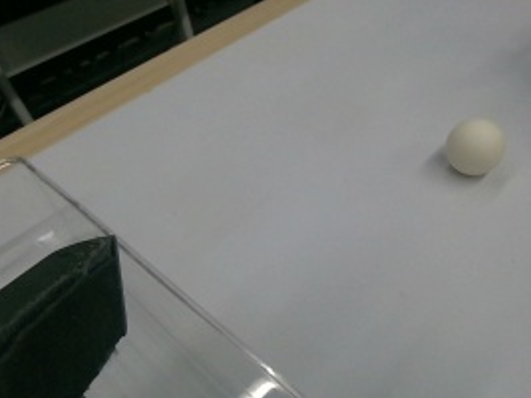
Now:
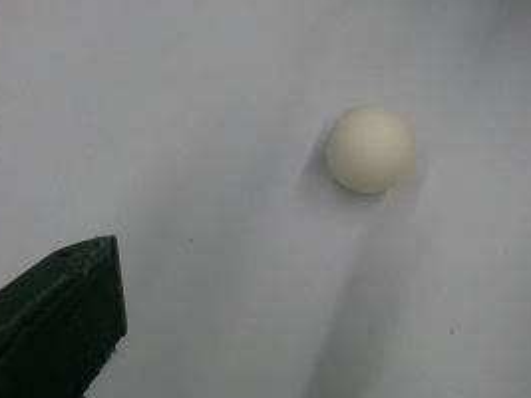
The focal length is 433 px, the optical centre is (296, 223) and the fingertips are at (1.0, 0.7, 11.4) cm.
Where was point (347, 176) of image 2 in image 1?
[457, 159]
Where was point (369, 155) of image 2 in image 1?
[474, 143]
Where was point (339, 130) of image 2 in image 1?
[455, 131]
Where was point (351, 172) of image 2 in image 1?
[460, 155]
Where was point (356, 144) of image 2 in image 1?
[466, 137]
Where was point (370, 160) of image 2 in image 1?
[475, 145]
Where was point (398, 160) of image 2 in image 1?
[494, 149]
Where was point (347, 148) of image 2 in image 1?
[459, 140]
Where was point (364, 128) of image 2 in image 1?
[473, 126]
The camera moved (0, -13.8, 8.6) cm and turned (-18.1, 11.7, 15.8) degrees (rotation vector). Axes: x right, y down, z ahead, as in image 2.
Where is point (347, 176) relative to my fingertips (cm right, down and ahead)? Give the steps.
In image 1: (457, 159)
Lens distortion: small
Corrected for the turn = (457, 159) rotated by (18.1, -11.7, -15.8) degrees = (331, -18)
Shift in y = -18 - 176 = -194 px
Pixels from centre = -18 - 223 = -241 px
Depth = (focal length * move down - pixels from centre * move ahead) / shift = (433 * (-13.8) - (-241) * 8.6) / (-194) = (-5975.4 - (-2072.6)) / (-194) = -3902.8 / (-194) = 20.1 cm
Right of the camera = (x - centre x) * depth / focal length = (347 - 296) * 20.1 / 433 = 2.4 cm
Down from the camera = (y - centre y) * depth / focal length = (176 - 223) * 20.1 / 433 = -2.2 cm
Offset = (right, down, depth) - fingertips = (2.4, -2.2, 20.1) - (1.0, 0.7, 11.4) = (1.4, -2.9, 8.7) cm
If I closed now, would that point be between the fingertips? no
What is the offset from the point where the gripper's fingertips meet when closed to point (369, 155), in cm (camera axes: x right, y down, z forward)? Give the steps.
In image 1: (474, 143)
Lens distortion: small
Corrected for the turn = (474, 143) rotated by (18.1, -11.7, -15.8) degrees = (344, -41)
Shift in y = -41 - 155 = -196 px
Pixels from centre = -41 - 223 = -264 px
Depth = (focal length * move down - pixels from centre * move ahead) / shift = (433 * (-13.8) - (-264) * 8.6) / (-196) = (-5975.4 - (-2270.4)) / (-196) = -3705 / (-196) = 18.9 cm
Right of the camera = (x - centre x) * depth / focal length = (369 - 296) * 18.9 / 433 = 3.2 cm
Down from the camera = (y - centre y) * depth / focal length = (155 - 223) * 18.9 / 433 = -3.0 cm
Offset = (right, down, depth) - fingertips = (3.2, -3.0, 18.9) - (1.0, 0.7, 11.4) = (2.2, -3.7, 7.5) cm
If I closed now, would that point be between the fingertips? no
